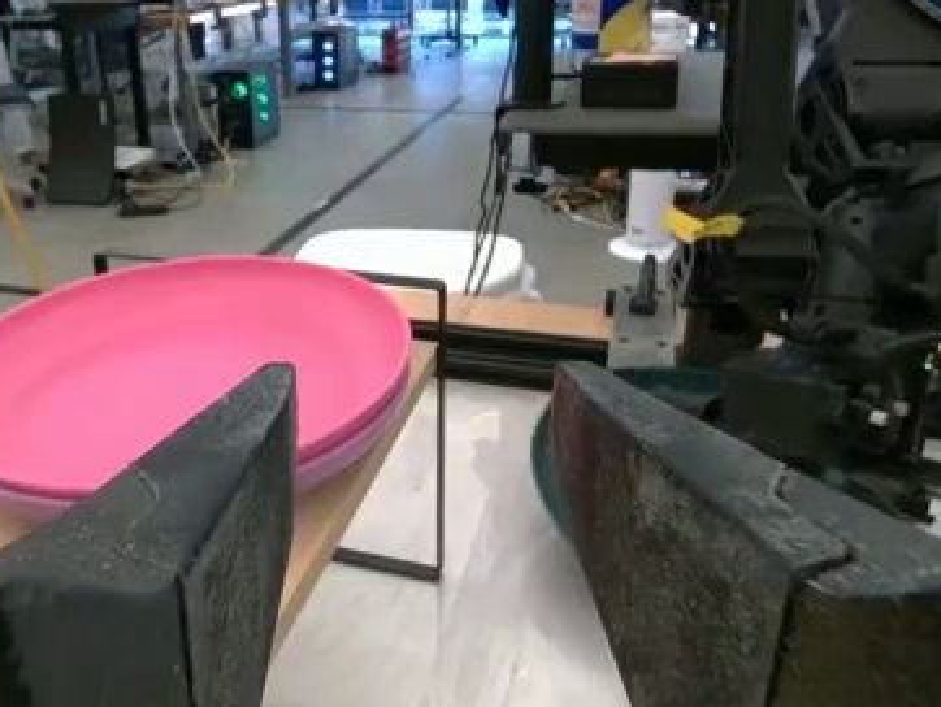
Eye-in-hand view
Q: Under 0.5 meters from my fingertips to the magenta plate at column 162, row 378?
A: Yes.
